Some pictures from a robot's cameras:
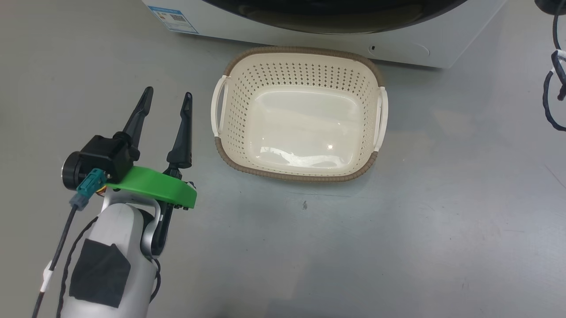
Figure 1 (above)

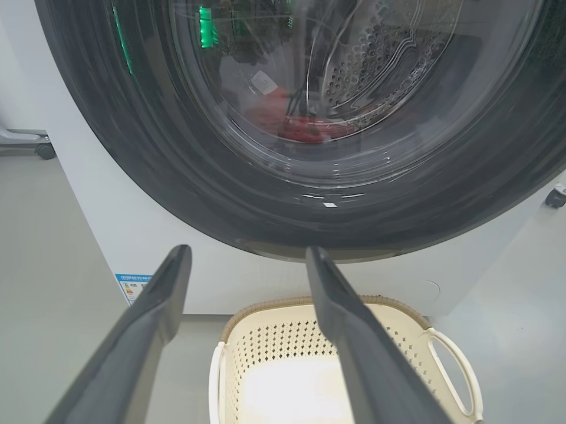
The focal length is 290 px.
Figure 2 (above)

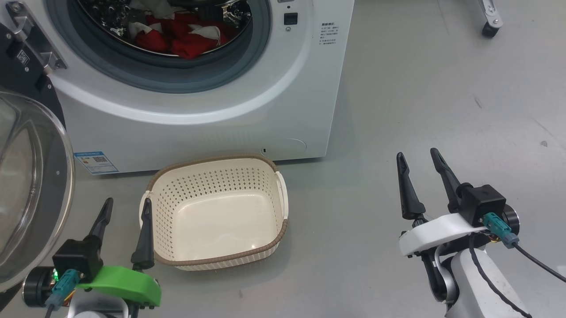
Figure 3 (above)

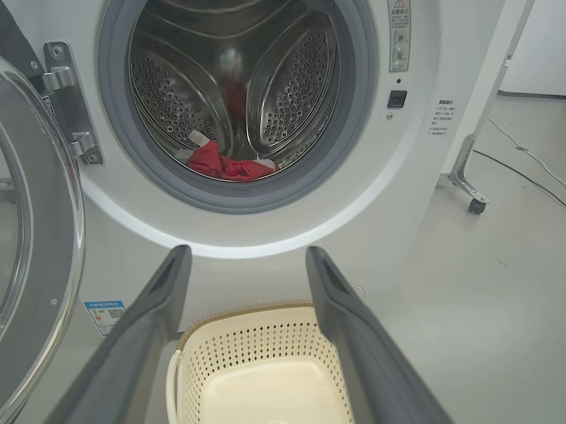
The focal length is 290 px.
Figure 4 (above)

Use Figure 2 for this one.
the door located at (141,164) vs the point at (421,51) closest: The door located at (141,164).
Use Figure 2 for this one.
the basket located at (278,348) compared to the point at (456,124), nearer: The point at (456,124).
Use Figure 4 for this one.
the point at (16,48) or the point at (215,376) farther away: The point at (215,376).
